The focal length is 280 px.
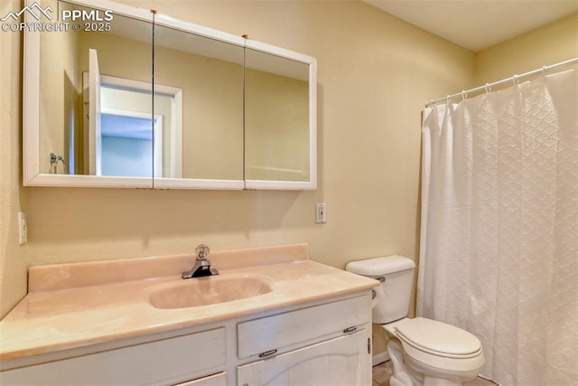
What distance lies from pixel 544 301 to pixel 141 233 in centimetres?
210

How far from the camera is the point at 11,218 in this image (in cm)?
88

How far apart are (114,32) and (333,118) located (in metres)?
1.17

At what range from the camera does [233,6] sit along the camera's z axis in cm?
144

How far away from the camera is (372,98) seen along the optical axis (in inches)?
75.4

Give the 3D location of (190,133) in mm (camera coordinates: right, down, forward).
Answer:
(-459, -277, 1315)

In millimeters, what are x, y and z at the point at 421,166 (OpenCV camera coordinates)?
(1012, -200, 2168)

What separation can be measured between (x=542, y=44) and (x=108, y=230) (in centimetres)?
311

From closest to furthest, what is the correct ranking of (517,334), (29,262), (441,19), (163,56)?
(29,262) < (163,56) < (517,334) < (441,19)

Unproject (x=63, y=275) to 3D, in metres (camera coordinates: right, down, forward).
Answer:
(-0.86, 0.31, 1.08)

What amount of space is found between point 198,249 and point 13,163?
0.69 m

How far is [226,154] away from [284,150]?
32cm

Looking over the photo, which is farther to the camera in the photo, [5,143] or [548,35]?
[548,35]

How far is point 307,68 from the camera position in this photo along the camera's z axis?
1.58m

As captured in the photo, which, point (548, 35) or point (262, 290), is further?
point (548, 35)

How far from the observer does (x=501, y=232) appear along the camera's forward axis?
1.71m

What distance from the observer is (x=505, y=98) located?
1701 mm

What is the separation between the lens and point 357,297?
1148 millimetres

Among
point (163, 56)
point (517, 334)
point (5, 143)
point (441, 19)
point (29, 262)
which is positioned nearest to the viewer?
point (5, 143)

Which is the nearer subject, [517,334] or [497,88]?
[517,334]

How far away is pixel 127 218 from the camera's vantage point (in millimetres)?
1215

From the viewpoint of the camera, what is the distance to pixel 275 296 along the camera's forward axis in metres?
0.99

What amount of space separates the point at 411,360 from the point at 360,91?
1589 mm
